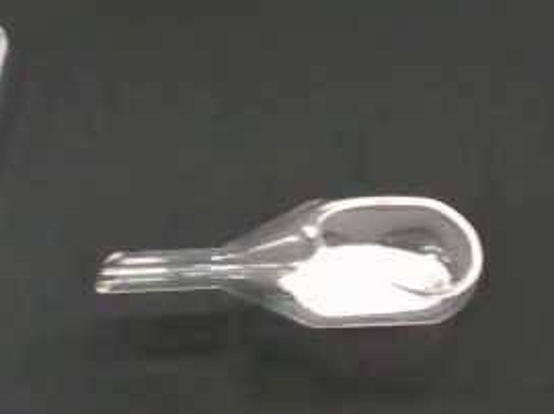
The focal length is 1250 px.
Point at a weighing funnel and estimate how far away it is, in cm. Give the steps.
Location: (351, 267)
Edges: (101, 268), (482, 260)
Size in the image = sqrt((482 - 101)**2 + (268 - 260)**2) = 381 px
True size ~ 10.9 cm
Depth = focal length * true size / size in the image = 1250 * 10.9 / 381 = 35.8 cm
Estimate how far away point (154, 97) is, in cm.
40.8
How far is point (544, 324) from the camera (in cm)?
34.9
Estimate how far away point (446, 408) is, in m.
0.34
